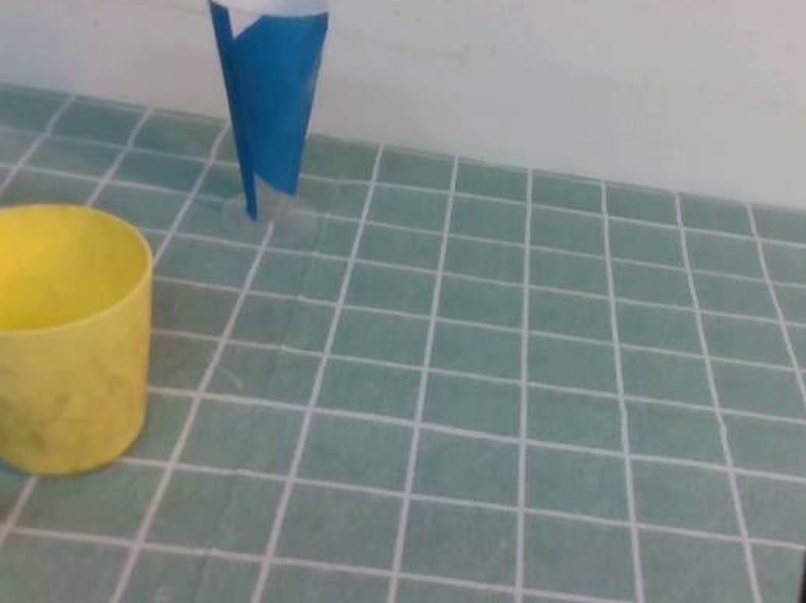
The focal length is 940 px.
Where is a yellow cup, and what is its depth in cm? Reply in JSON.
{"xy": [67, 337], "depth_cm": 32.8}
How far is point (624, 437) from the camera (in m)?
0.461
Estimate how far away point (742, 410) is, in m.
0.492
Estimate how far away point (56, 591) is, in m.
0.348
